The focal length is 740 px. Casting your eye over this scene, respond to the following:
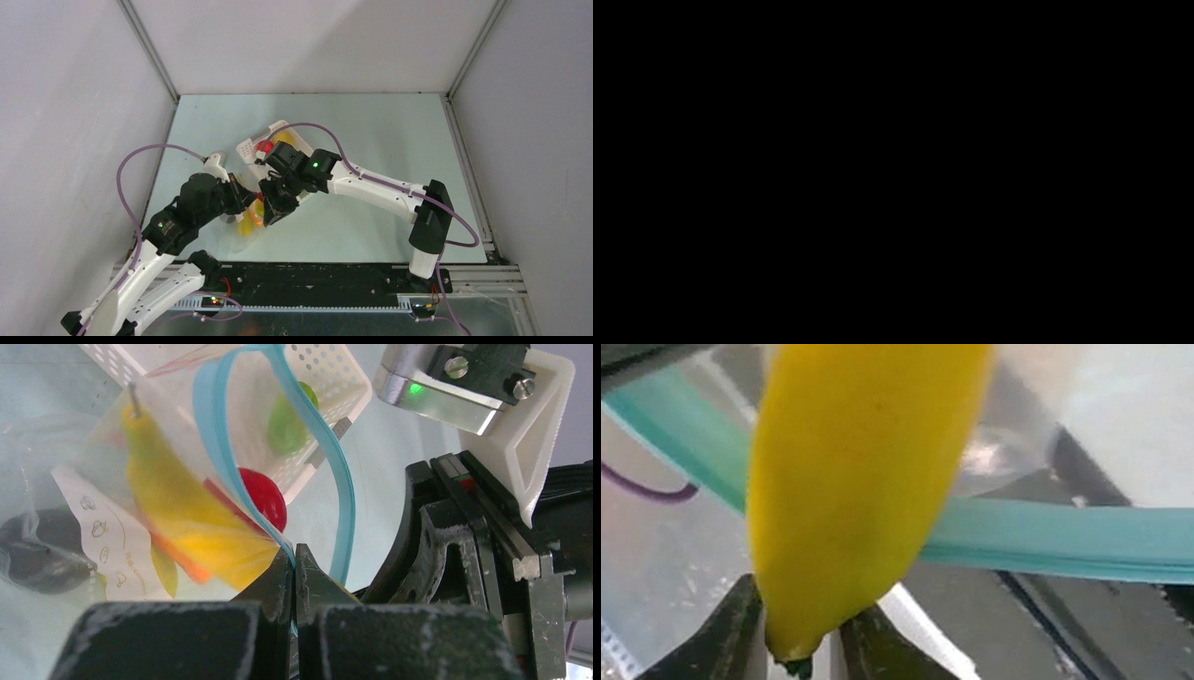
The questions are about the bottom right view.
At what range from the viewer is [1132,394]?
29.2 centimetres

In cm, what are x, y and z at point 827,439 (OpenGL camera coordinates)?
(-1.1, 1.1, -11.3)

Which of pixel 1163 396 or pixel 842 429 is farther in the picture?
pixel 1163 396

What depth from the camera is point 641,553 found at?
556 mm

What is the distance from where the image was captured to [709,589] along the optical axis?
0.52 metres

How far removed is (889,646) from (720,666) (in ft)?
0.08

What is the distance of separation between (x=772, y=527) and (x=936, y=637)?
303 millimetres

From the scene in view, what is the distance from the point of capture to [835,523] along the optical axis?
11.8 centimetres

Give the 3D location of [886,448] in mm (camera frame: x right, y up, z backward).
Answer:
(-2, 10, -114)

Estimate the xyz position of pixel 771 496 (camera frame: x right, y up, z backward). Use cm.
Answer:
(-2.1, 0.3, -11.9)

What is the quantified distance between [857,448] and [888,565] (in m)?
0.02

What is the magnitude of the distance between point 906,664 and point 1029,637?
29.1 cm

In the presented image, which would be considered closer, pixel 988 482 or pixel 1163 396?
pixel 1163 396

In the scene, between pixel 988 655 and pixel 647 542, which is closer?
pixel 988 655

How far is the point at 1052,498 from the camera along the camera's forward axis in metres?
0.34

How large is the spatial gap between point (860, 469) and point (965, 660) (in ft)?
1.01

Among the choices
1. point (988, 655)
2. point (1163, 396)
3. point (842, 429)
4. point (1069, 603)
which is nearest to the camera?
point (842, 429)

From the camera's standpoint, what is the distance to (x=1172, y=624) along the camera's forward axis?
0.33 meters

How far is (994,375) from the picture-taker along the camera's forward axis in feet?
1.05

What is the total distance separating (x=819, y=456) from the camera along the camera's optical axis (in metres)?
0.11

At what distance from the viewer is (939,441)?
11.8cm

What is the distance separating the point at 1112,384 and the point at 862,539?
202 mm

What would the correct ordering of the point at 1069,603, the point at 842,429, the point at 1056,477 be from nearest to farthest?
the point at 842,429
the point at 1056,477
the point at 1069,603
